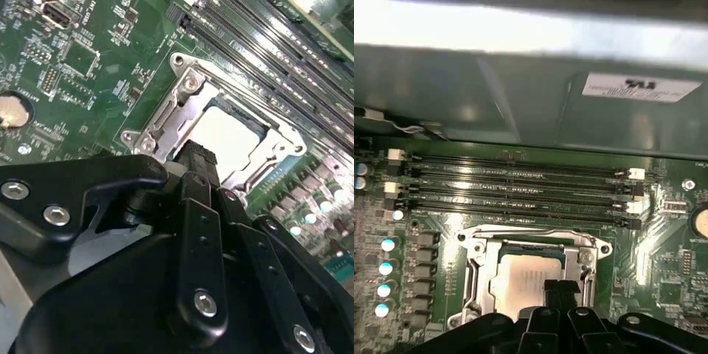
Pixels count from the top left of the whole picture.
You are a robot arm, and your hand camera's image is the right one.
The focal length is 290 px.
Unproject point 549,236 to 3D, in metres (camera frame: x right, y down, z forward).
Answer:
(0.012, 0.039, 0.192)

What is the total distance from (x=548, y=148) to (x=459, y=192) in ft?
0.217

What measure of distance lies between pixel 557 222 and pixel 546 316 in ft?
0.289

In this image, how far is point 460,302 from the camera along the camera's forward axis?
19.4cm

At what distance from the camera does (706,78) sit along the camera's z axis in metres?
0.073

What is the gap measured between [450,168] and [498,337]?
0.403 ft

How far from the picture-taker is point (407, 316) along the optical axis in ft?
0.637

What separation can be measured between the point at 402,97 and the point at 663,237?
0.174 metres

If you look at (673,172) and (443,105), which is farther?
(673,172)

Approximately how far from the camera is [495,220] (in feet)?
0.639

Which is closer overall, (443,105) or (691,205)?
(443,105)

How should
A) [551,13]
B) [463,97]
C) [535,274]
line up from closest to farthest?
1. [551,13]
2. [463,97]
3. [535,274]

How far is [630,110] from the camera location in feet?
0.343

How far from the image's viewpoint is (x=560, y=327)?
0.106m

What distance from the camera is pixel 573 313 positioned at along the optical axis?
0.115 meters

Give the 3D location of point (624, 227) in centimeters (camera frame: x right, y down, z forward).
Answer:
(6.2, 3.4, 19.3)

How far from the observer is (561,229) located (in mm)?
192
